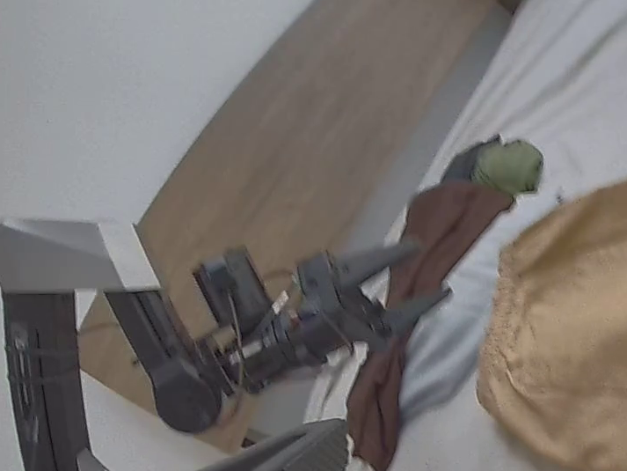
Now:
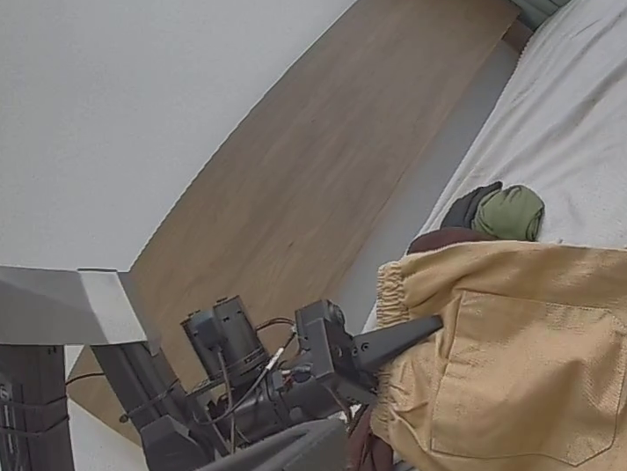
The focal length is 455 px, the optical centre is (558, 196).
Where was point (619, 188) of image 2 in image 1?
[617, 137]
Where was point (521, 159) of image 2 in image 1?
[519, 115]
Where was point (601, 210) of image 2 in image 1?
[599, 158]
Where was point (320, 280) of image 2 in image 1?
[321, 237]
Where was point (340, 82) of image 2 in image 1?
[336, 43]
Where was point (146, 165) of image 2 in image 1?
[144, 131]
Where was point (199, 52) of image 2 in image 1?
[193, 17]
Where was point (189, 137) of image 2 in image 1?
[186, 102]
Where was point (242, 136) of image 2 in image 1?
[239, 99]
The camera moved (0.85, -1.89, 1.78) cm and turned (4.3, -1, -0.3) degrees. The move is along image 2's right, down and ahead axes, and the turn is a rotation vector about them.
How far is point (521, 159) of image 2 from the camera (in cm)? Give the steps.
Match in image 1: (519, 115)
Lens distortion: small
Corrected for the turn = (519, 115) rotated by (-4.3, 1, 0.3) degrees = (528, 150)
Disparity in y = 150 - 159 = -9 px, too small to triangulate
Depth: about 76.2 cm
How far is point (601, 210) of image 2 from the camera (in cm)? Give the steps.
Match in image 1: (599, 158)
Lens distortion: small
Corrected for the turn = (599, 158) rotated by (-4.3, 1, 0.3) degrees = (607, 192)
Disparity in y = 192 - 210 = -18 px
Pixels from centre = 192 - 196 = -4 px
Depth = (focal length * move down - pixels from centre * move ahead) / disparity = (455 * (-1.89) - (-4) * 1.78) / (-18) = (-859.95 - (-7.12)) / (-18) = -852.83 / (-18) = 47.4 cm
